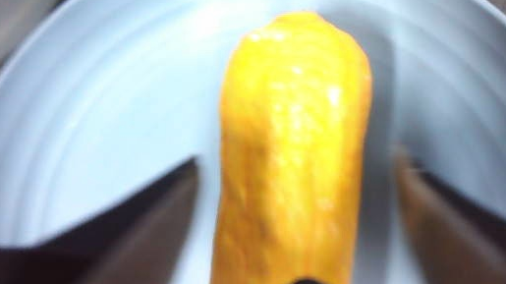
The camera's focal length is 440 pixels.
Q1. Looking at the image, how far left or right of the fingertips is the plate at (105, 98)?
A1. Left 0.070m

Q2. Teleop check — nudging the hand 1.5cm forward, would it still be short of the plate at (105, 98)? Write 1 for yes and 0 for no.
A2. 1

